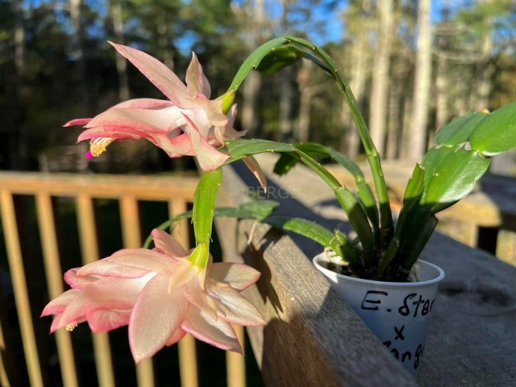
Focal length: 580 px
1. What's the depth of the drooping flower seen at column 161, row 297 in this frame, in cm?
24.8 cm
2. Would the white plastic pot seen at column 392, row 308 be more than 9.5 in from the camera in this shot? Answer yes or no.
yes
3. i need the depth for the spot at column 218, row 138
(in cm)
28.5 cm
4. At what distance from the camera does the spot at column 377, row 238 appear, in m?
0.346 m
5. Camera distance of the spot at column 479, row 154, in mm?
326 mm
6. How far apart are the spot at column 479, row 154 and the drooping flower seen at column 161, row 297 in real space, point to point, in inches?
7.7 in
